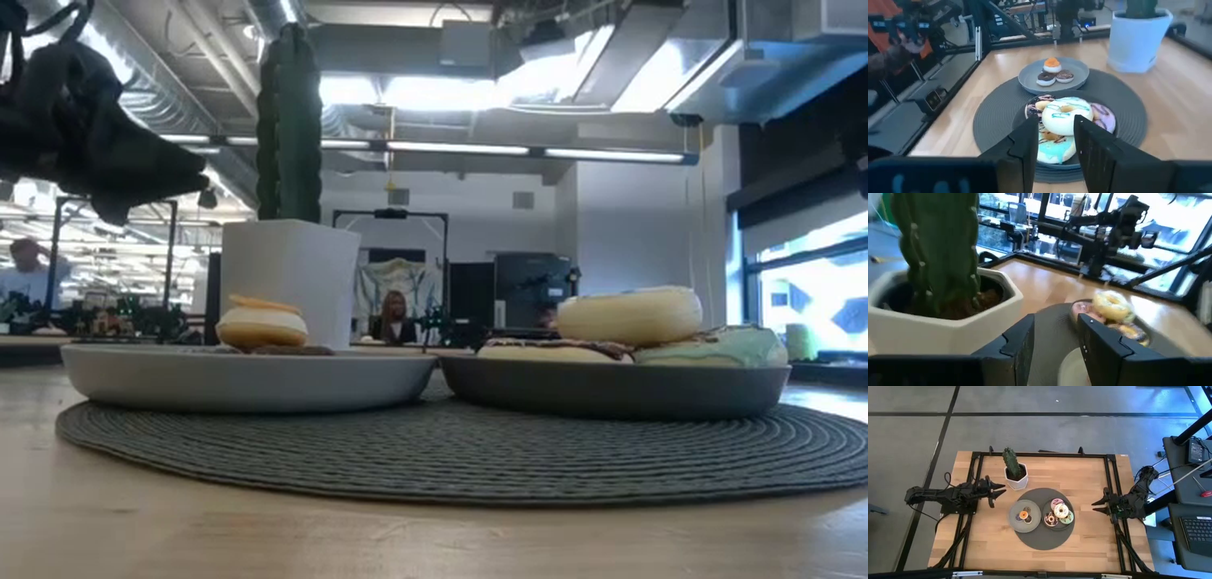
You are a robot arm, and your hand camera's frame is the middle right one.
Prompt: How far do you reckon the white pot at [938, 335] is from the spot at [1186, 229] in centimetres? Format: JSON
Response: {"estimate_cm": 227.6}

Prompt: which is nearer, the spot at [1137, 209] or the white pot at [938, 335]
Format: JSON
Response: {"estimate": "white pot at [938, 335]"}

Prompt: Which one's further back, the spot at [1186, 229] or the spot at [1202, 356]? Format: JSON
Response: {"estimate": "spot at [1186, 229]"}

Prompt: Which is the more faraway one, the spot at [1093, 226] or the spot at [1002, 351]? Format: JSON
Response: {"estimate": "spot at [1093, 226]"}

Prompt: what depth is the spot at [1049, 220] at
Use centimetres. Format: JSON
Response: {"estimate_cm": 90.2}

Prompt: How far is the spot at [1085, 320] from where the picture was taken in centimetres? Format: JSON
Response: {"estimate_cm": 9.6}

